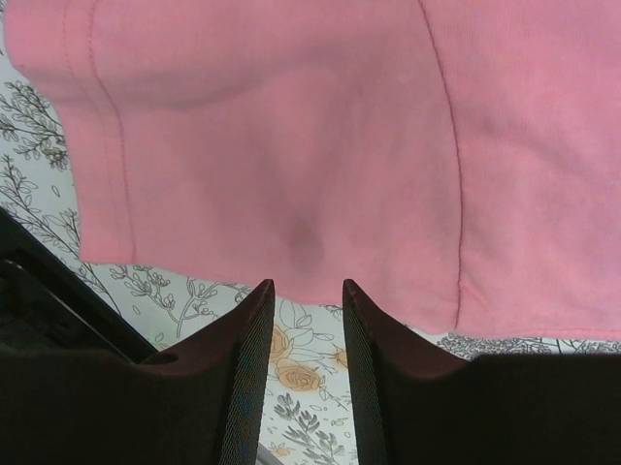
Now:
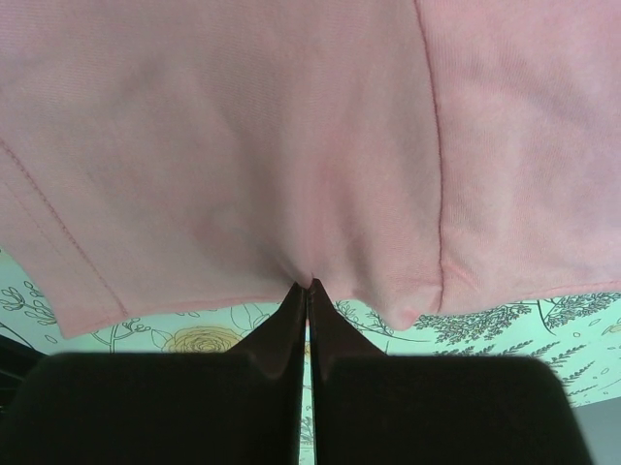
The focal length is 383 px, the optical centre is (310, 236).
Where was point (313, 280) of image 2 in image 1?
[348, 281]
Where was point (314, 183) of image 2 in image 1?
[361, 202]
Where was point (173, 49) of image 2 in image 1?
[274, 96]
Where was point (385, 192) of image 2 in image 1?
[416, 216]
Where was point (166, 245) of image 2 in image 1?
[241, 239]
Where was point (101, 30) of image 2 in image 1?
[231, 81]
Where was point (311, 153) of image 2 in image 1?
[361, 178]
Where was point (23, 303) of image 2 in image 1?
[125, 274]
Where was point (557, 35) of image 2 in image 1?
[553, 106]
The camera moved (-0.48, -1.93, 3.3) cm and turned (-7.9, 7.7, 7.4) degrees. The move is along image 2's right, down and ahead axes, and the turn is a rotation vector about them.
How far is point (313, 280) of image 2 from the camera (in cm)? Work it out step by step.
Match in image 1: (348, 281)
Lens distortion: small
Without the rotation = (348, 281) rotated by (7.9, -7.7, -7.4) degrees = (298, 226)
Shift in y = 226 − 280 = -54 px
Pixels from centre = 226 − 236 = -10 px
Depth = (focal length × move down − pixels from centre × move ahead) / shift = (383 × (-1.93) − (-10) × 3.3) / (-54) = (-739.19 − (-33)) / (-54) = -706.19 / (-54) = 13.1 cm
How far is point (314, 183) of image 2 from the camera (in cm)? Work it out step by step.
Match in image 1: (361, 202)
Lens distortion: small
Without the rotation = (361, 202) rotated by (7.9, -7.7, -7.4) degrees = (302, 145)
Shift in y = 145 − 183 = -38 px
Pixels from centre = 145 − 236 = -91 px
Depth = (focal length × move down − pixels from centre × move ahead) / shift = (383 × (-1.93) − (-91) × 3.3) / (-38) = (-739.19 − (-300.3)) / (-38) = -438.89 / (-38) = 11.5 cm
